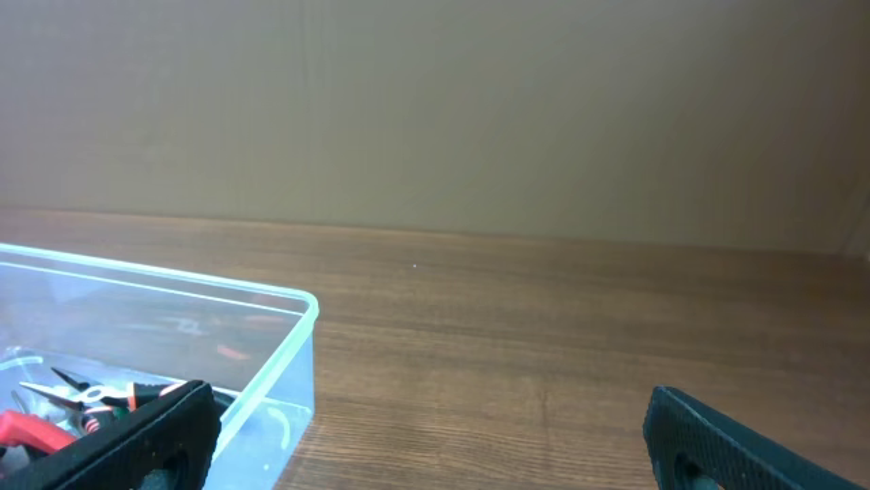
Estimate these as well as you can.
**Question:** how far left-right is the container at (123, 321) relative to the hand
Give it in m. No need to be exact. Tell me briefly.
**Answer:** About 0.25 m left, I think.

**Question:** Moving forward 0.09 m along where it's aimed, does the hand stay short of the container at (123, 321)?
**Answer:** yes

